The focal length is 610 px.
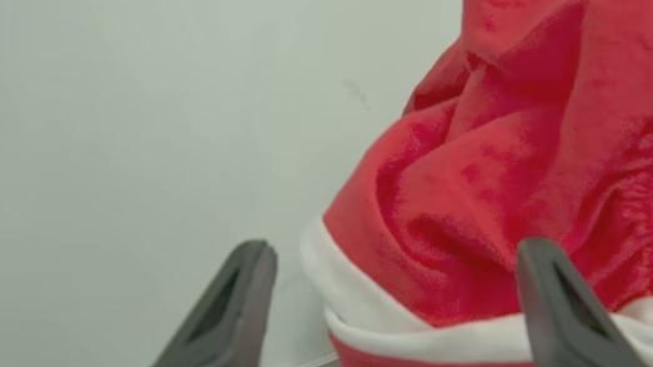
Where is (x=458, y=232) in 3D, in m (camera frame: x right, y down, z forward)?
(0.028, 0.010, 0.125)

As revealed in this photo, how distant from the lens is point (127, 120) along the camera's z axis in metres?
0.527

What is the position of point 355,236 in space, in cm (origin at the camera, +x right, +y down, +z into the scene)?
(0.7, 1.2, 13.5)

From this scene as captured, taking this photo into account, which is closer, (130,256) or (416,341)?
(416,341)

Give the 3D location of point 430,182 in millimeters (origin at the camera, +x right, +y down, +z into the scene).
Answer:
(23, 0, 133)

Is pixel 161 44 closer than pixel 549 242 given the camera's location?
No

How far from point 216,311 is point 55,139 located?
1.493ft

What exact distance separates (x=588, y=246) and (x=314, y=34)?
1.605ft

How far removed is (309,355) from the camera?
77.8 cm

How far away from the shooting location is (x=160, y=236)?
0.591 m

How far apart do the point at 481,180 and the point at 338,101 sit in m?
0.515

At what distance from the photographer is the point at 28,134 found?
0.487 metres

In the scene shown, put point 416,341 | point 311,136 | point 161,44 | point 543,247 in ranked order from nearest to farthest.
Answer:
point 543,247 < point 416,341 < point 161,44 < point 311,136

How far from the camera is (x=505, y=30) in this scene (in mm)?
154

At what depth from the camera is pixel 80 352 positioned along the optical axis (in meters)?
0.595

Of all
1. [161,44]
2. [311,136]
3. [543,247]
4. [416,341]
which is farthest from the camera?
[311,136]

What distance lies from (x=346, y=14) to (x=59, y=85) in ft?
0.877

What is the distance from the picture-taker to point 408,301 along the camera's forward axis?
0.127 m

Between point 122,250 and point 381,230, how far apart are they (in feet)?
1.605

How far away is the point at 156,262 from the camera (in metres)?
0.599

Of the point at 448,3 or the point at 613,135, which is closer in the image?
the point at 613,135

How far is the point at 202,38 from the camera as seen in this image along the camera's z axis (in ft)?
1.747

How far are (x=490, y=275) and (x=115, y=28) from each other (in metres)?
0.436
